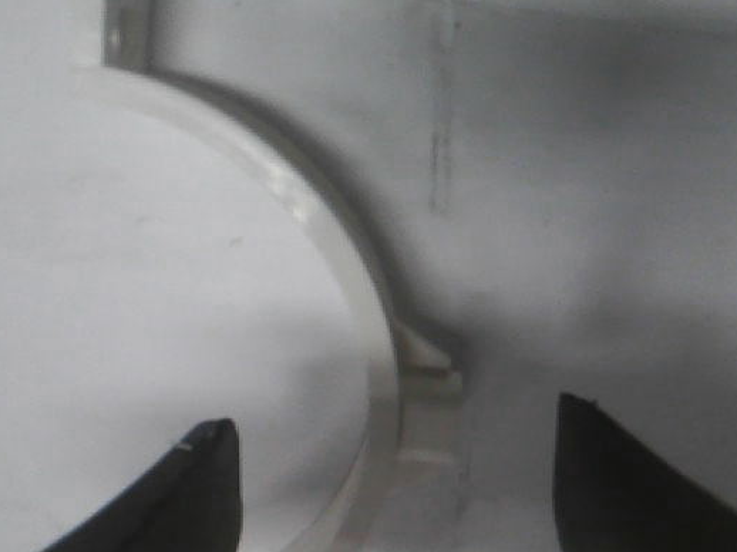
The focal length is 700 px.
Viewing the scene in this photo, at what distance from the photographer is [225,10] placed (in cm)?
13.6

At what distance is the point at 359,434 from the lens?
153 millimetres

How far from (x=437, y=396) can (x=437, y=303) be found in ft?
0.070

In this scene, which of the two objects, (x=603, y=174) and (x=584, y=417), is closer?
(x=584, y=417)

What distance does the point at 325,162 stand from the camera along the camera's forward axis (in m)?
0.141

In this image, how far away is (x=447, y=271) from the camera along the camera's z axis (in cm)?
14.5

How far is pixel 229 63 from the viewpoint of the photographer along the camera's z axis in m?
0.138

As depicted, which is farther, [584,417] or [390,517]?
[390,517]

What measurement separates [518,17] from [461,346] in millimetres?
66

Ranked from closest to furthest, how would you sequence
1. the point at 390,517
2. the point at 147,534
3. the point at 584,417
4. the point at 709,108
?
1. the point at 147,534
2. the point at 584,417
3. the point at 709,108
4. the point at 390,517

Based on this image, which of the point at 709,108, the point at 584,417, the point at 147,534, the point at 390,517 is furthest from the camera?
the point at 390,517

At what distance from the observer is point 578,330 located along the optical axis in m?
0.146

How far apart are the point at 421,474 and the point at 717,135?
0.089m

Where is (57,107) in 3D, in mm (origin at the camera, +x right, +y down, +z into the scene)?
(-61, -33, 141)

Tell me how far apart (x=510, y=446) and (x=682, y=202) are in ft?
0.204

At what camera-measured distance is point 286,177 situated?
120mm

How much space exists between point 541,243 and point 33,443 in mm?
117

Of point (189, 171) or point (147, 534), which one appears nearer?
point (147, 534)

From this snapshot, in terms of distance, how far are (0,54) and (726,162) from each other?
14.4 centimetres

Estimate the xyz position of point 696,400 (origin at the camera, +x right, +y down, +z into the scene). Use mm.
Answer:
(70, 27, 148)

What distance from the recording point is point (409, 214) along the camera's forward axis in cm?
14.2

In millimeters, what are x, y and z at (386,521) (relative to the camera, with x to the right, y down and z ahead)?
(4, 55, 157)

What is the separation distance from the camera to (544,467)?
153 mm
